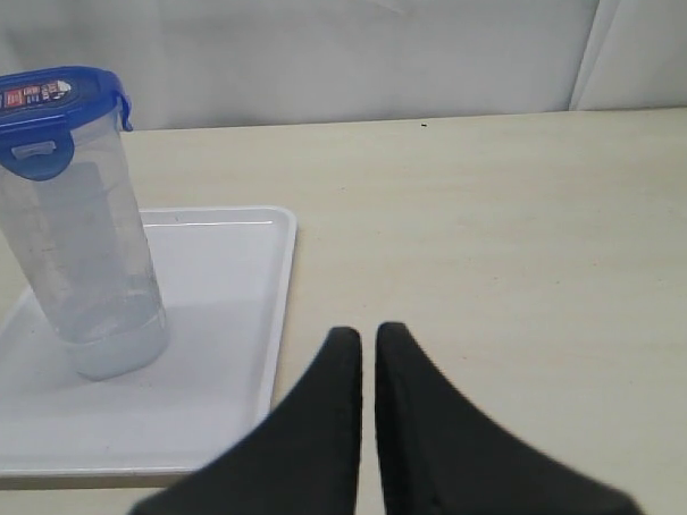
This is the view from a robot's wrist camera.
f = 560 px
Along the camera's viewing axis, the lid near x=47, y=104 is 27 cm out.
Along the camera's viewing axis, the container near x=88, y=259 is 31 cm out.
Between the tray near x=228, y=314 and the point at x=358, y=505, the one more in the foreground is the point at x=358, y=505.
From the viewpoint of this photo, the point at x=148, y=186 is 58 cm away.
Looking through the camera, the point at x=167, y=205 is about 54 cm away.
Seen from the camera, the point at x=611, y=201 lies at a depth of 51 cm.
